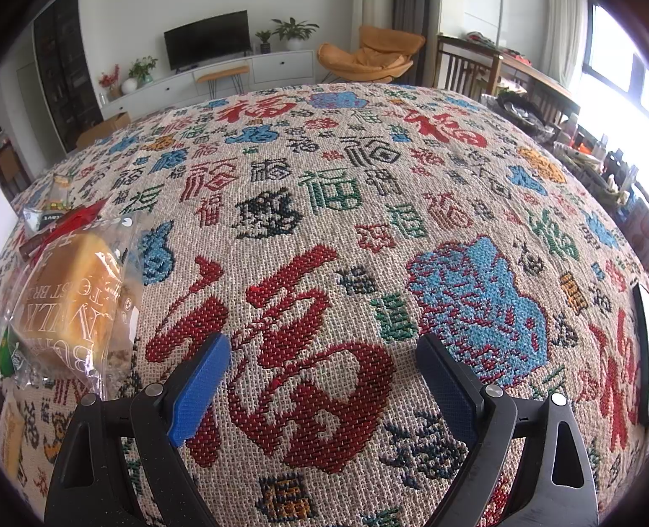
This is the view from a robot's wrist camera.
Taking depth into account, what's the distance between the spot at pixel (140, 332) and the spot at pixel (220, 339)?
a: 2.4 inches b: 4.2 inches
Answer:
a
Tell me the distance between the camera and the spot at pixel (220, 339).
a: 4.0 inches b: 2.8 inches c: 8.6 inches d: 5.9 inches
Answer:
a
Tell me the distance between the camera and the spot at pixel (393, 440).
a: 2.0 inches b: 3.5 inches c: 6.1 inches
Answer:
b
Of the spot at pixel (364, 387) and the spot at pixel (333, 59), is the latter farther from the camera?
a: Yes b: No
Answer:
a
depth from camera for the spot at pixel (140, 332)
a: 24.6 inches b: 14.0 inches c: 7.9 inches d: 4.5 inches
Answer:
d
Depth to the spot at pixel (333, 408), please.
a: 13.7 inches b: 25.9 inches c: 7.3 inches d: 3.8 inches
Answer:
d
distance camera the spot at pixel (401, 290)
a: 2.6 inches b: 1.3 inches c: 5.3 inches
Answer:
c
